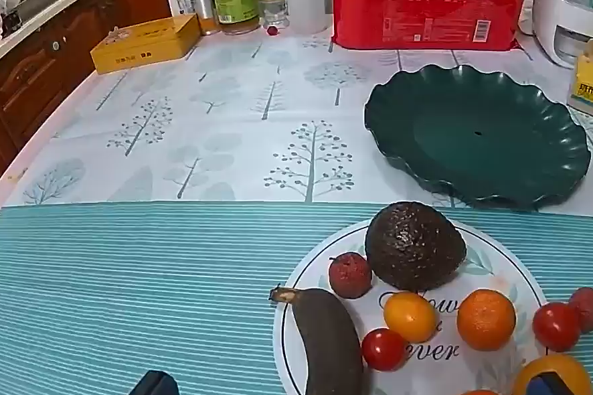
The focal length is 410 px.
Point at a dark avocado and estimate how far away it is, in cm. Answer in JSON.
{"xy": [413, 246], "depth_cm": 26.7}
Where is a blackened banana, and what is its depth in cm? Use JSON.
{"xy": [326, 391], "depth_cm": 22.5}
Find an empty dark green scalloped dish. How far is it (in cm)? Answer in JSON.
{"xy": [477, 137], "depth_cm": 40.3}
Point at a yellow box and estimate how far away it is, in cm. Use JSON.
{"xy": [146, 43], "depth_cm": 55.1}
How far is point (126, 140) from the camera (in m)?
0.439
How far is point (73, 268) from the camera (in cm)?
32.3
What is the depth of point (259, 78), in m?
0.507
